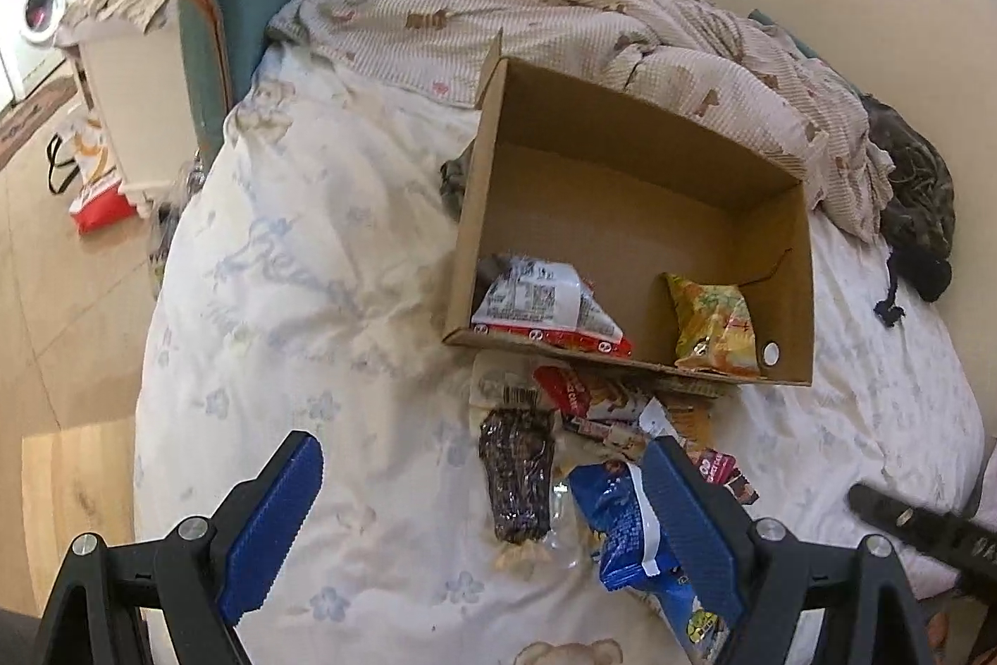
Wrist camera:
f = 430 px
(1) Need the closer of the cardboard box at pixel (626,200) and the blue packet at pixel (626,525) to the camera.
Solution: the blue packet
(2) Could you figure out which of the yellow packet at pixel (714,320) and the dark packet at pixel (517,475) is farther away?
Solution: the yellow packet
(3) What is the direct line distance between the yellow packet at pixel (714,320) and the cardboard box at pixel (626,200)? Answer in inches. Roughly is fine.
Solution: ~5 inches
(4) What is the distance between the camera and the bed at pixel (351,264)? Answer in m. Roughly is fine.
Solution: ~0.32 meters
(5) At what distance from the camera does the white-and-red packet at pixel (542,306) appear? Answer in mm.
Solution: ~253 millimeters
